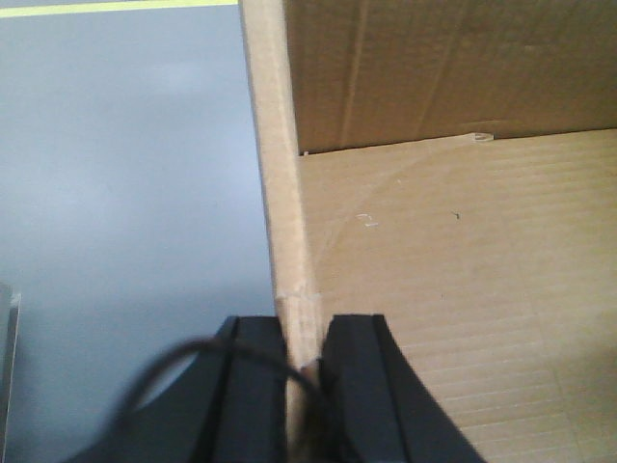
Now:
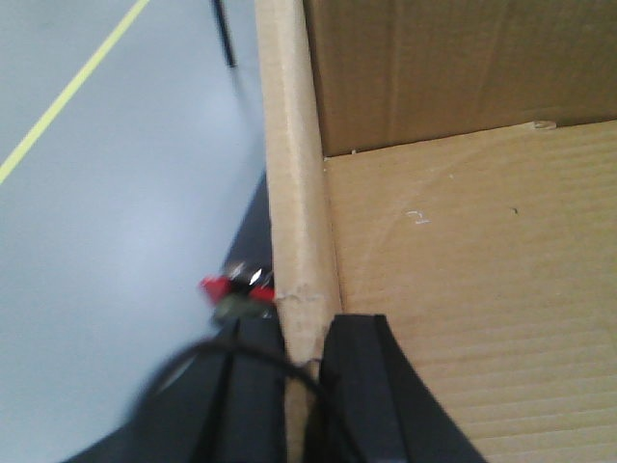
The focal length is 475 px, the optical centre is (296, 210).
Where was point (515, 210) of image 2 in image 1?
[457, 216]
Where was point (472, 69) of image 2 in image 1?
[426, 83]
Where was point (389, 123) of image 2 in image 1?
[345, 130]
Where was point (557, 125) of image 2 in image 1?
[494, 138]
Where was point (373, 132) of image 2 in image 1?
[328, 138]
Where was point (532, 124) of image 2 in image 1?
[472, 136]
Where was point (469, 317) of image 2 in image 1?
[417, 320]
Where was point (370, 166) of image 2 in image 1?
[323, 171]
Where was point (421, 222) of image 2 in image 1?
[372, 227]
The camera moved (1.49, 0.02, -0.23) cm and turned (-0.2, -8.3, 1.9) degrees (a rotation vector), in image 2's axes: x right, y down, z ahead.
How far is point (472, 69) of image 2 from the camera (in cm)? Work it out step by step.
Match in image 1: (426, 83)
Lens distortion: small
Without the rotation = (426, 83) rotated by (0.2, 8.3, -1.9) degrees = (499, 69)
Parallax in x = 499 - 472 = 27 px
Pixels from centre = 499 - 296 = 203 px
Depth = (focal length * move right - pixels from centre * move ahead) / parallax = (475 * 1.49 - 203 * (-0.23)) / 27 = (707.75 - (-46.69)) / 27 = 754.44 / 27 = 27.9 cm
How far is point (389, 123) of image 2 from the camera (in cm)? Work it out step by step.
Match in image 1: (345, 130)
Lens distortion: small
Without the rotation = (345, 130) rotated by (0.2, 8.3, -1.9) degrees = (413, 123)
Parallax in x = 413 - 389 = 24 px
Pixels from centre = 413 - 296 = 117 px
Depth = (focal length * move right - pixels from centre * move ahead) / parallax = (475 * 1.49 - 117 * (-0.23)) / 24 = (707.75 - (-26.91)) / 24 = 734.66 / 24 = 30.6 cm
